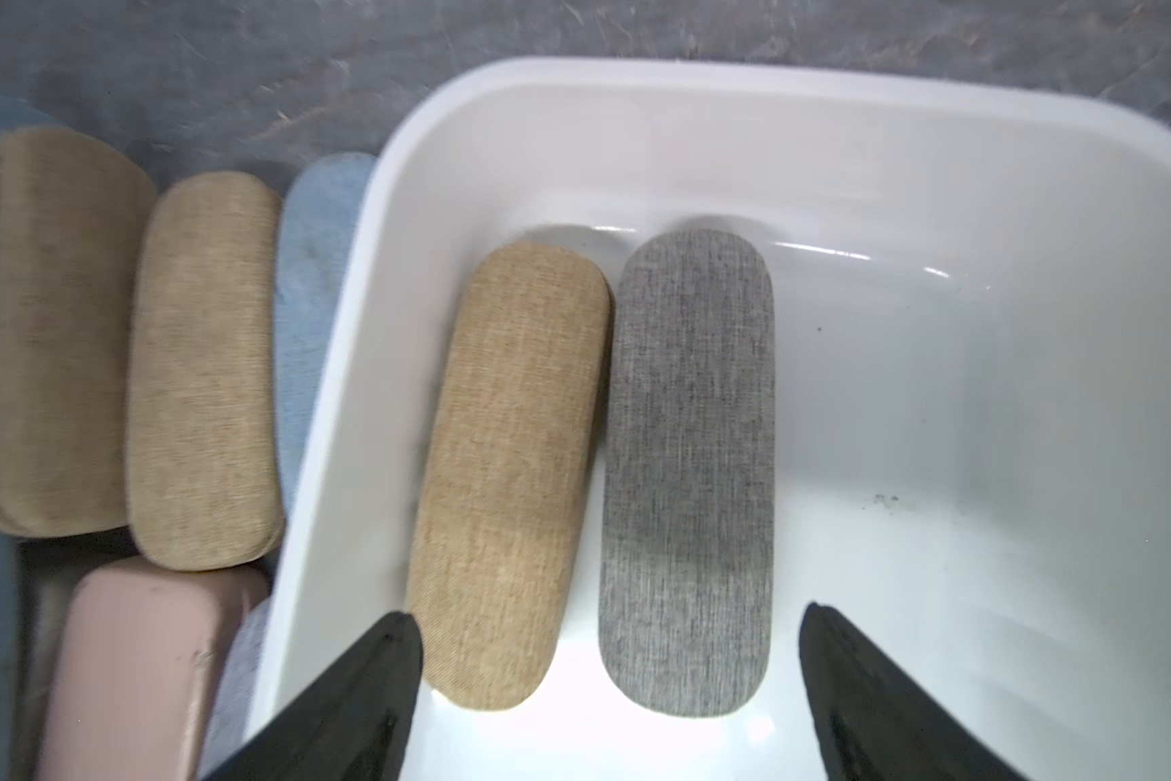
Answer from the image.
### Jaw opening for the grey oblong cloth case?
5.7 centimetres.

### Range to the grey oblong cloth case?
15.7 centimetres.

